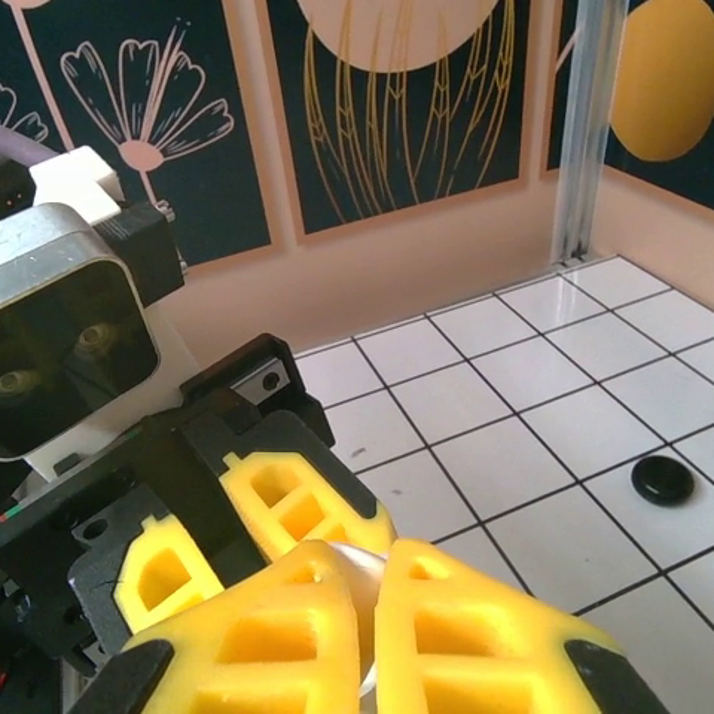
1. Which side of centre, left or right, is the only one the puck is absent from?
left
2. Sharing only one half of the picture, left or right, which half would mostly show the puck?
right
3. If a background remover erased everything farther away than the nearer of the earbud located at (360, 561) and the puck, would the earbud located at (360, 561) survive?
yes
4. If you set aside whichever of the puck and the earbud located at (360, 561) is farther from the camera, is the puck what remains?
no
